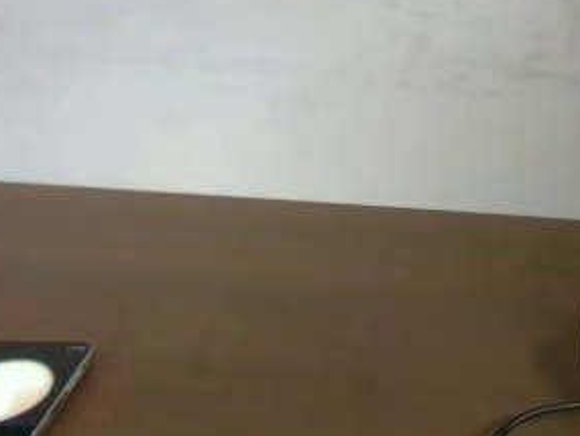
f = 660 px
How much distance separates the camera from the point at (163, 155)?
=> 64.9cm
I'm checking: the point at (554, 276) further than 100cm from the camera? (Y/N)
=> N
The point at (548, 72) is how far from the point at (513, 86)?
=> 3.1cm
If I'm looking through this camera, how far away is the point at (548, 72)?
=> 54.8cm
